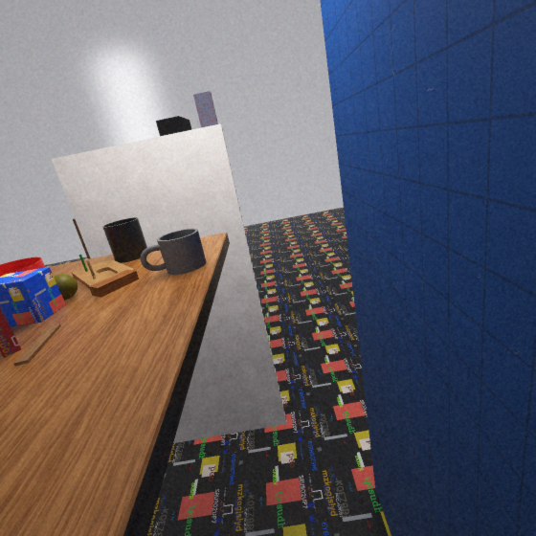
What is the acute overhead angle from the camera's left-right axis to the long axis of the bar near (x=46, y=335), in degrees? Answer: 81
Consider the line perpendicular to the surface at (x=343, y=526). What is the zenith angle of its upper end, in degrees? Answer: 0
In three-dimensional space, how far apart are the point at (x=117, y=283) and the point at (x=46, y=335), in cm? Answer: 14.4
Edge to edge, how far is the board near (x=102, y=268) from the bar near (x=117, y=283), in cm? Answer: 1.0
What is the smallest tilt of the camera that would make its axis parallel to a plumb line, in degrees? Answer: 70
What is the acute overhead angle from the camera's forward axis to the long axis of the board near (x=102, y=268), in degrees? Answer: 37
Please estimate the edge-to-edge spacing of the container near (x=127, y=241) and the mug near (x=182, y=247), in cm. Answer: 14.1
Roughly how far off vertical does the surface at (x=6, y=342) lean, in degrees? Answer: 0
